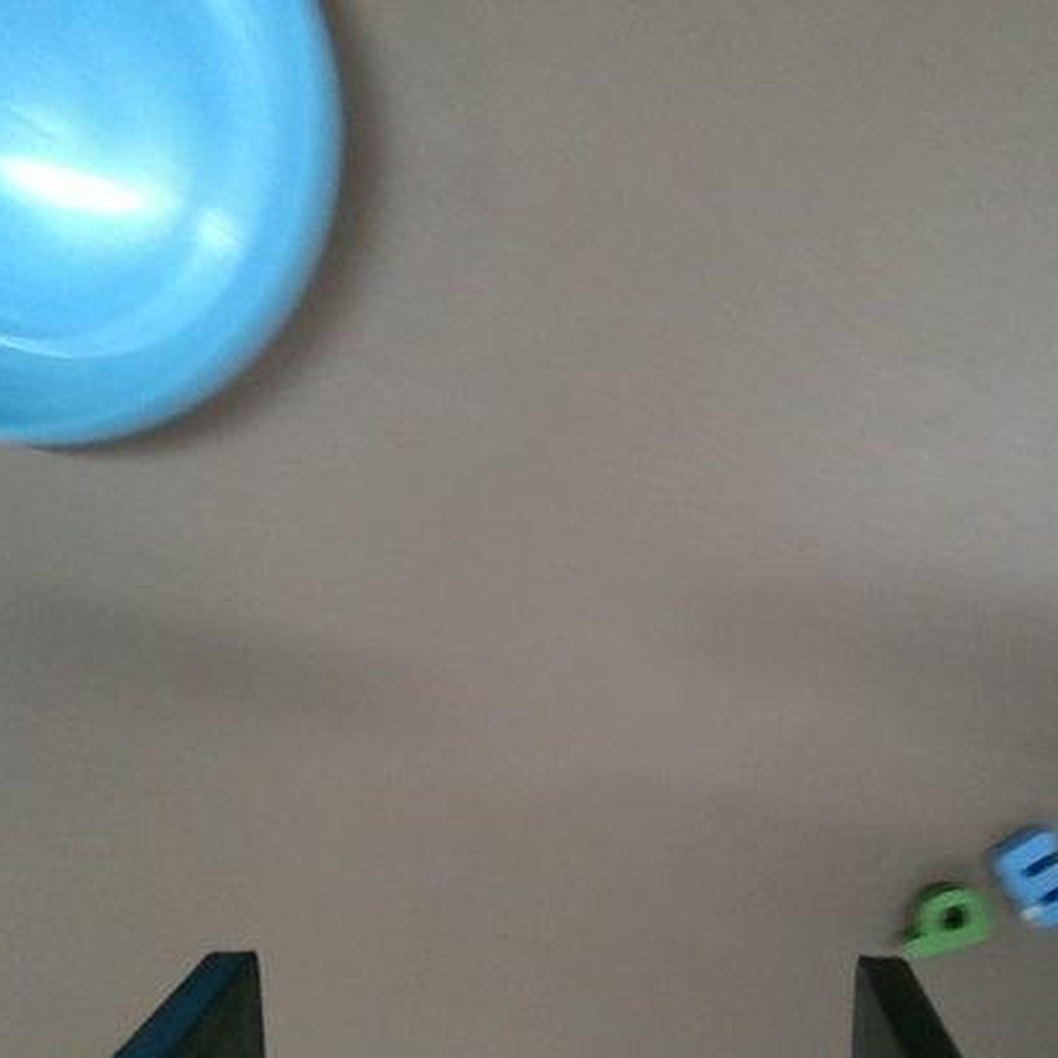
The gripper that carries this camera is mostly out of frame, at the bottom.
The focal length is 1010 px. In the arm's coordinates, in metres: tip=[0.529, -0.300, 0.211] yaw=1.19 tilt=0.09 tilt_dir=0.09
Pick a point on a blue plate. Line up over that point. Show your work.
Blue plate: pixel (55, 206)
Where the gripper would land: (570, 710)
Offset right in the picture ≈ -0.163 m
Offset up in the picture ≈ 0.175 m
Picture right, in the arm's axes = (cos(yaw), sin(yaw)) = (cos(1.19), sin(1.19)) = (0.372, 0.928)
Picture up, in the arm's axes = (-sin(yaw), cos(yaw)) = (-0.928, 0.372)
Move = offset right × picture right + offset up × picture up = -0.163 × (0.372, 0.928) + 0.175 × (-0.928, 0.372) = (-0.223, -0.086) m
Goal = tip + move = (0.529, -0.300) + (-0.223, -0.086) = (0.306, -0.386) m
Length of the move = √((-0.223)² + (-0.086)²) = 0.239 m
Lined up already (within 0.02 m)? 0.239 ≥ 0.02, so no
